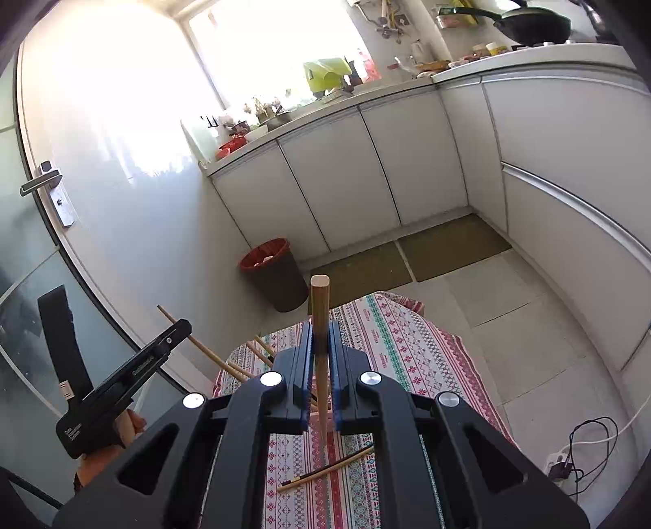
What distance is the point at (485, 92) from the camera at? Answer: 0.529m
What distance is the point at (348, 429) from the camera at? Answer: 0.065m
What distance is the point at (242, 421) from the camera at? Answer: 0.057m
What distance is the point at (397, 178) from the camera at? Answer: 1.093m
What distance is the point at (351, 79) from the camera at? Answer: 1.244m
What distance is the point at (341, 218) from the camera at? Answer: 1.229m
